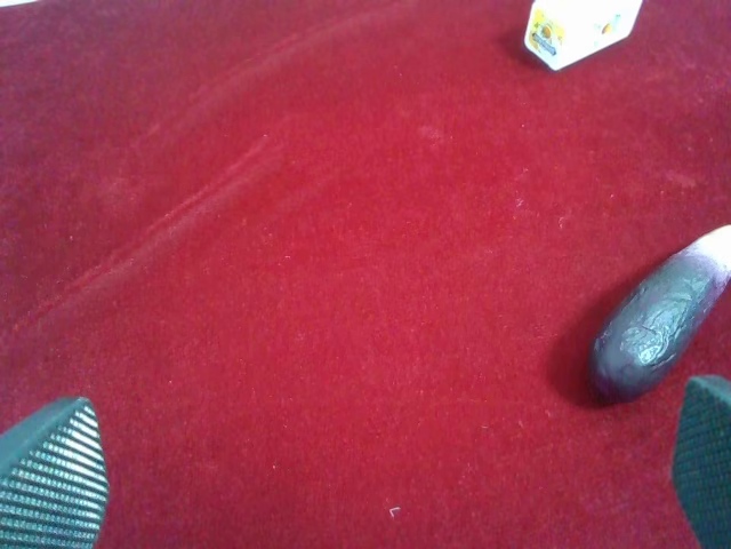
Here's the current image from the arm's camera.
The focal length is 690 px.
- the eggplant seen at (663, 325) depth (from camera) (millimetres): 369
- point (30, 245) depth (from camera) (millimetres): 441
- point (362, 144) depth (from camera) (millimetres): 495
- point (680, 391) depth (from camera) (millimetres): 392
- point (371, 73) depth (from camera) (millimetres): 538
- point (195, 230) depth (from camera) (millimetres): 449
